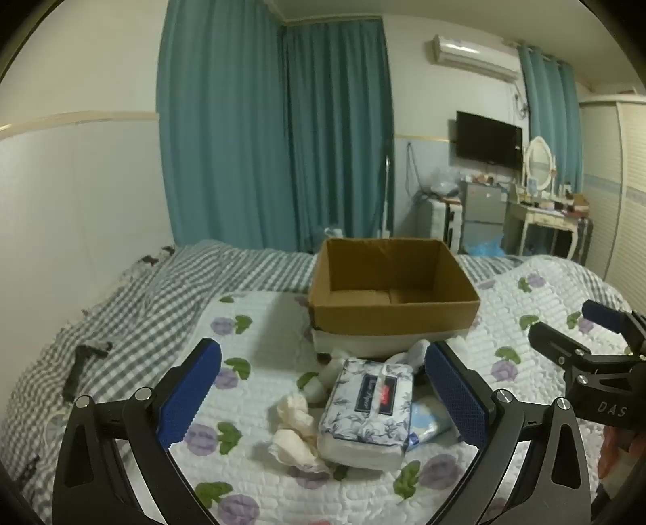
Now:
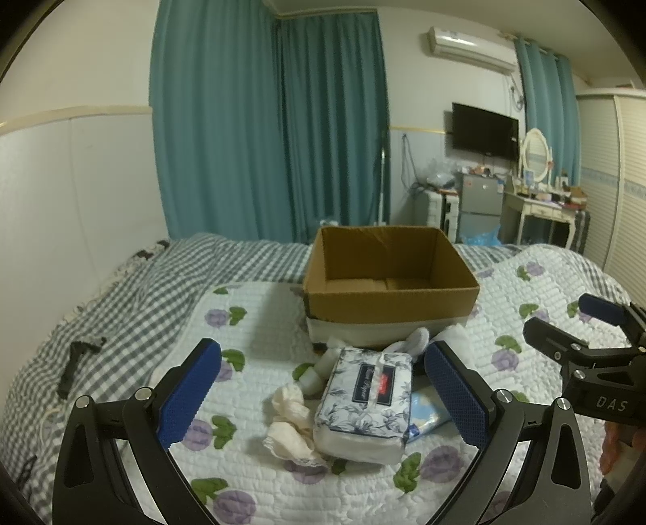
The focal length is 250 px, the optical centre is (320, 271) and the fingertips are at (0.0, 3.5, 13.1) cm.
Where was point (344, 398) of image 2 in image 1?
[347, 407]
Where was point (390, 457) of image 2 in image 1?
[390, 464]
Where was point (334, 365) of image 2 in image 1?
[337, 375]
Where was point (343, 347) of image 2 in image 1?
[347, 358]
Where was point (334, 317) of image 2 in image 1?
[338, 328]
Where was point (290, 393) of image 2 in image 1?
[294, 401]
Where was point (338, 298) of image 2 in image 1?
[342, 310]
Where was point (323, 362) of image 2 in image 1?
[327, 372]
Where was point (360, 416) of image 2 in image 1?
[363, 424]
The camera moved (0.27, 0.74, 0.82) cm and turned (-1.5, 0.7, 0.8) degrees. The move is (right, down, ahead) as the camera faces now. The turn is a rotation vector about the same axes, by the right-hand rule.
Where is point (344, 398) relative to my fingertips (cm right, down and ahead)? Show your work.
Match in image 1: (347, 407)
Lens distortion: too large to triangulate
Depth by eye: about 20.5 cm
Right of the camera: about 2.2 cm
Down from the camera: about 11.5 cm
Offset = (right, down, depth) - fingertips = (2.2, 11.5, 20.5) - (0.0, 3.5, 13.1) = (2.2, 8.0, 7.4) cm
Between the fingers? no
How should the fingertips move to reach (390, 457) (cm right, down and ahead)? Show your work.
Match in image 1: (390, 464)
Lens distortion: too large to triangulate
Depth by eye: about 16.6 cm
Right of the camera: about 6.1 cm
Down from the camera: about 16.1 cm
Offset = (right, down, depth) - fingertips = (6.1, 16.1, 16.6) - (0.0, 3.5, 13.1) = (6.1, 12.6, 3.5) cm
Between the fingers? no
